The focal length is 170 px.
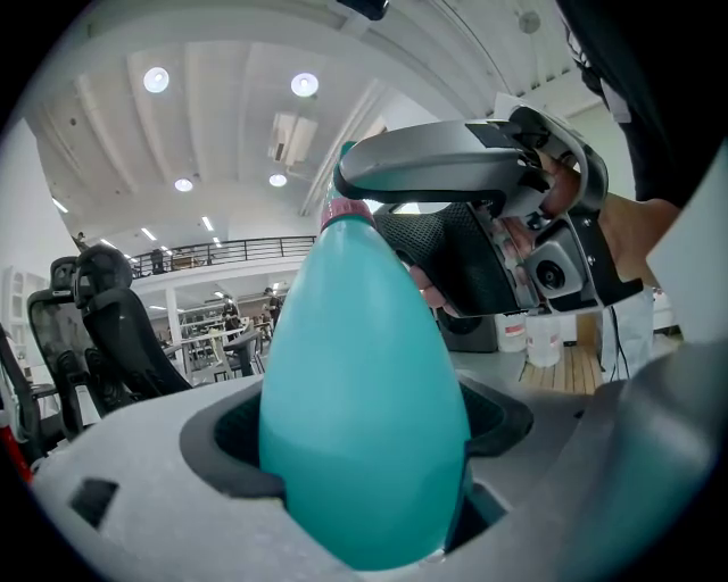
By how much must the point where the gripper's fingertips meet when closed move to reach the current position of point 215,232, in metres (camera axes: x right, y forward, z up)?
(-4.964, 4.358, 1.985)

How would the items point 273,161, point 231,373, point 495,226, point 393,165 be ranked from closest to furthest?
point 393,165
point 495,226
point 231,373
point 273,161

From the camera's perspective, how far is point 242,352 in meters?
0.650

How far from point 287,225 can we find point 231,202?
203.8cm

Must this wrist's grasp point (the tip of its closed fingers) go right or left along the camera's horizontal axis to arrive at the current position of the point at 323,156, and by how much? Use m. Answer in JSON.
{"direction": "left", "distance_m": 1.229}

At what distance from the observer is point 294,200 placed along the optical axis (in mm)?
5493

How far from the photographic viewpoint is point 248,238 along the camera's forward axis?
15.788ft

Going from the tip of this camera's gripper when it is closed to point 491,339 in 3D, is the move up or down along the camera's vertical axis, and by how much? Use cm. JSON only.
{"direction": "down", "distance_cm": 44.6}

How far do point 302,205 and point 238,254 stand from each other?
2.808m

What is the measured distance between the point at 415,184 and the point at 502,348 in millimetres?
2035

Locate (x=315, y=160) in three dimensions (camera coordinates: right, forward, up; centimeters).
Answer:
(-148.0, 431.4, 389.2)

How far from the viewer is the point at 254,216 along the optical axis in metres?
4.843

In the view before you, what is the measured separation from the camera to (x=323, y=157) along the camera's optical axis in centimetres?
427.0

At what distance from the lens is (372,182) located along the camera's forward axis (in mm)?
62

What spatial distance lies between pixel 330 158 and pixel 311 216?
8.417 ft

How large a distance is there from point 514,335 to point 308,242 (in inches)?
245.92

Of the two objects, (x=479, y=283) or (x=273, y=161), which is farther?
(x=273, y=161)

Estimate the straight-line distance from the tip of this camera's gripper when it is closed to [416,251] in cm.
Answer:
8.4

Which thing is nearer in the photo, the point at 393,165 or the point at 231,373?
the point at 393,165

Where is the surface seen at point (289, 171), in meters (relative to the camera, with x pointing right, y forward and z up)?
(-2.254, 4.269, 3.573)

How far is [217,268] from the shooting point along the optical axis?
4.034m

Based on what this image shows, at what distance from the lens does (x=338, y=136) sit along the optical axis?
10.594 ft

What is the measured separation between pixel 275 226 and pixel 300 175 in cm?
188.4

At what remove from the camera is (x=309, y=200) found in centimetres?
526.7

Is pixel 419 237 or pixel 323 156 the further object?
pixel 323 156

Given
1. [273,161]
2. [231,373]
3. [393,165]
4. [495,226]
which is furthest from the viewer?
[273,161]

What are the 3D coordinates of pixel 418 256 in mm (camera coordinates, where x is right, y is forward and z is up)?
(35, 111, 23)
